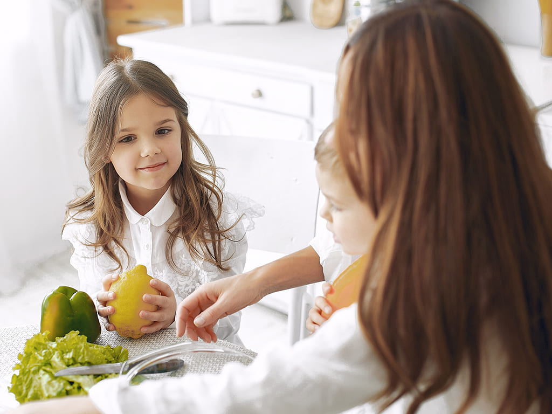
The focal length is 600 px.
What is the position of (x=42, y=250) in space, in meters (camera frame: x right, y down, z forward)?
(-1.01, 0.19, 2.60)

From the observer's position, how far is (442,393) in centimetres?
58

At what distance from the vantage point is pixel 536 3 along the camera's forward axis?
190 centimetres

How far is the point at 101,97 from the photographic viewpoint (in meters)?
1.13

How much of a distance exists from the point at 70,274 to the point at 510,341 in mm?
2214

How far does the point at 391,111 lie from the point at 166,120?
723 millimetres

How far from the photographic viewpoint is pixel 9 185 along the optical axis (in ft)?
8.02

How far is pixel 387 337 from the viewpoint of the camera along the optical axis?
0.49 meters

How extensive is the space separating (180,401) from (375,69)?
334 mm

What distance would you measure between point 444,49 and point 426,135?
0.23ft

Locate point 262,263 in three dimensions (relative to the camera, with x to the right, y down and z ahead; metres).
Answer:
(-0.05, 0.19, 2.07)

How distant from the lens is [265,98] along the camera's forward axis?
1850 mm

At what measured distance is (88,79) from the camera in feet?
8.21

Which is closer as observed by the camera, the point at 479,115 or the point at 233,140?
the point at 479,115

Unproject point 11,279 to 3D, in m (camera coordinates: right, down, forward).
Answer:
(-1.05, 0.29, 2.39)

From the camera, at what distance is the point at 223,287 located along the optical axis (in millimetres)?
944

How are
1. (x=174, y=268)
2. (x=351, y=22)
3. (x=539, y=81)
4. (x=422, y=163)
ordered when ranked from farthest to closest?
(x=351, y=22) > (x=539, y=81) > (x=174, y=268) > (x=422, y=163)

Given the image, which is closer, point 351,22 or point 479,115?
point 479,115

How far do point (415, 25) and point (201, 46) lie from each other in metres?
1.61

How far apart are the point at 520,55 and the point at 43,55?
1805 mm

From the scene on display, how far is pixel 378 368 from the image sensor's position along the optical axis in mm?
520

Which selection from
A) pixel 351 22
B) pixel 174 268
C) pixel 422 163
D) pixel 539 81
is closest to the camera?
pixel 422 163
